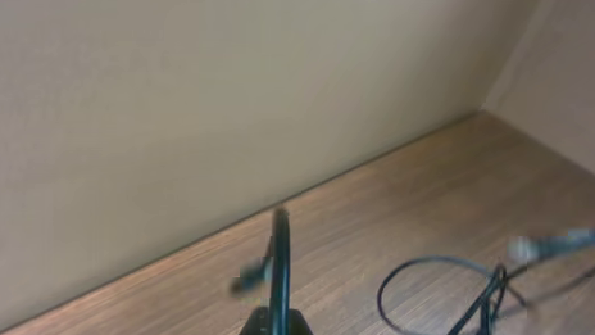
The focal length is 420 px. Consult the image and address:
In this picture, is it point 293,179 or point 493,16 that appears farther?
point 493,16

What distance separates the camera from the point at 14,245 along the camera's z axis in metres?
0.410

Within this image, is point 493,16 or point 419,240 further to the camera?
point 493,16

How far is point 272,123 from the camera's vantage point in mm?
561

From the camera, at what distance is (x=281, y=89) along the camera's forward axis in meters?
0.534

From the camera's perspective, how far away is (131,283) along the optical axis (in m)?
0.524

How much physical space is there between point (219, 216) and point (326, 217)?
17.2 centimetres

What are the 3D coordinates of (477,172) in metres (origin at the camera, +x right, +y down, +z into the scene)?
(0.352, 0.011, 0.826)

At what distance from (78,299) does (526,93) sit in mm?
958

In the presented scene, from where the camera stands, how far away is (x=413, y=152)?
33.23 inches

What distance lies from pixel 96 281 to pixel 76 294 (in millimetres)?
28

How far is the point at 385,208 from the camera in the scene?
27.85 inches

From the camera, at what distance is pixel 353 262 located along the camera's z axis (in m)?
0.609

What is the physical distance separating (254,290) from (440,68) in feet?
1.715

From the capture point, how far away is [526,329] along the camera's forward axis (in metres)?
0.571

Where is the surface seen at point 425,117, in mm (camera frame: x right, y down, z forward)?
(260, -102, 864)

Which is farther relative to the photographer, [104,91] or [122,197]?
[122,197]

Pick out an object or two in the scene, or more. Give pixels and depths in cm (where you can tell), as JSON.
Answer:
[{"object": "beige wall", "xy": [127, 102], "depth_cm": 40.1}, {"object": "cable", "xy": [281, 257]}]
